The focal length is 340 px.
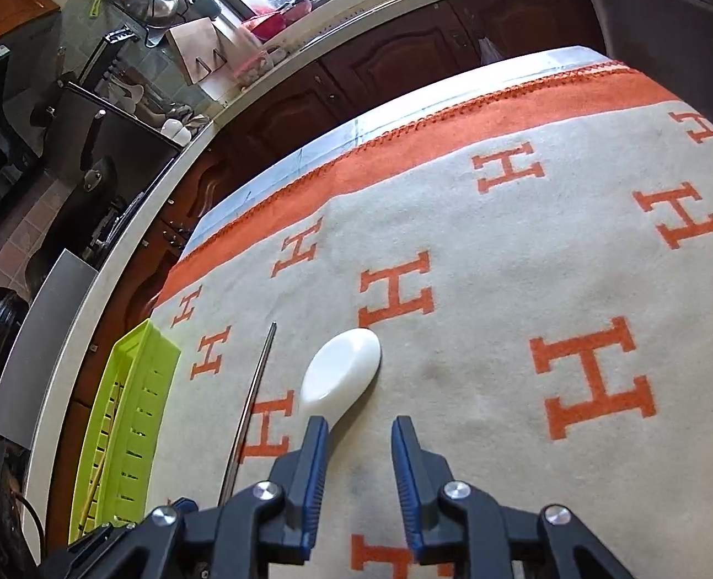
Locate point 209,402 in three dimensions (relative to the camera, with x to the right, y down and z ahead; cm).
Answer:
(-11.2, 8.3, 22.7)

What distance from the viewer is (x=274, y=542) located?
0.057 m

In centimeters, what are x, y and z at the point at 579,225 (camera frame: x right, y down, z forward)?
(11.5, -3.8, 14.6)

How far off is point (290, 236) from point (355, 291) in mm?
119

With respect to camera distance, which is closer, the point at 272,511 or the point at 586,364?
the point at 272,511

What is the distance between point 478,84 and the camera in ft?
1.011

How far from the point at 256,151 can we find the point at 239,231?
68.1 cm

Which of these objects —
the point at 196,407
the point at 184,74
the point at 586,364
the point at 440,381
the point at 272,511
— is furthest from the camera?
the point at 184,74

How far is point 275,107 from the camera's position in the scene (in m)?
0.826

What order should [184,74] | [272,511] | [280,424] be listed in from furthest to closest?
[184,74]
[280,424]
[272,511]

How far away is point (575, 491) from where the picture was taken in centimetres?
8.4

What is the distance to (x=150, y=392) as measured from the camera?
26.1cm

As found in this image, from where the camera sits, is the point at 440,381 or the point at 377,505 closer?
the point at 377,505

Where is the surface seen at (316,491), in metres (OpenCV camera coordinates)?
(-0.011, 0.053, 0.077)

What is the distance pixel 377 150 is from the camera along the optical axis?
1.009ft

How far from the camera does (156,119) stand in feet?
3.013

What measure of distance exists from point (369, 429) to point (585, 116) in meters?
0.267

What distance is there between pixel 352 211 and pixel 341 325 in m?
0.106

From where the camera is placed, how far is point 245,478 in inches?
6.59

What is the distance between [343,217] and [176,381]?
0.213 m

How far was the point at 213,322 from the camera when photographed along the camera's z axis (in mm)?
294

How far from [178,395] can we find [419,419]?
22.8 cm

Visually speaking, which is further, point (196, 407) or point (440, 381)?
point (196, 407)
